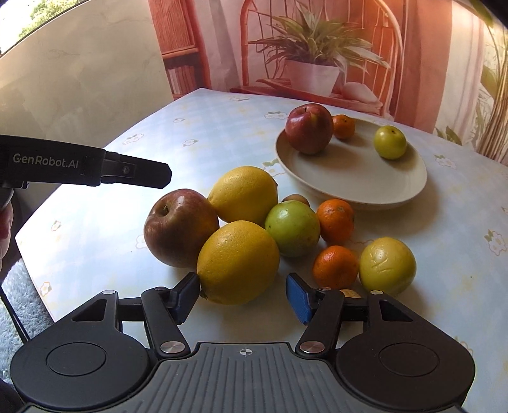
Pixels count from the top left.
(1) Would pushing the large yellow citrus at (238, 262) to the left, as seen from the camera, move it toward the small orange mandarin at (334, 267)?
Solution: No
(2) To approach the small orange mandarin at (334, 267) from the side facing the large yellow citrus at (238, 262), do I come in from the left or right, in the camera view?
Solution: Left
